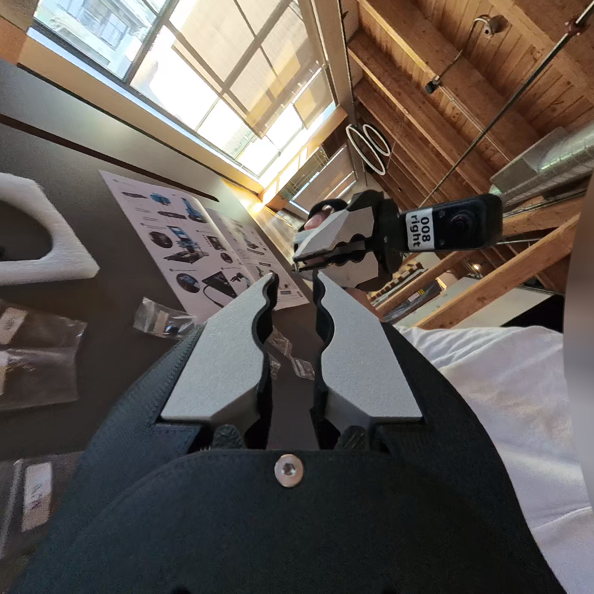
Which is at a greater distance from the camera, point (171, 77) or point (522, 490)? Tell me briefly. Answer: Point (171, 77) lies farther out.
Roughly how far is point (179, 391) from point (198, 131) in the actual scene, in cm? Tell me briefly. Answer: Just about 524.0 cm.
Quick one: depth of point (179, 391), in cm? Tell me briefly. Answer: I'd estimate 7.0 cm.
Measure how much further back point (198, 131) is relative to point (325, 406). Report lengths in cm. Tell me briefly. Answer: 411.3 cm, approximately.
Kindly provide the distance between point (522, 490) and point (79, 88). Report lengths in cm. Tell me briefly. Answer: The distance is about 407.1 cm.
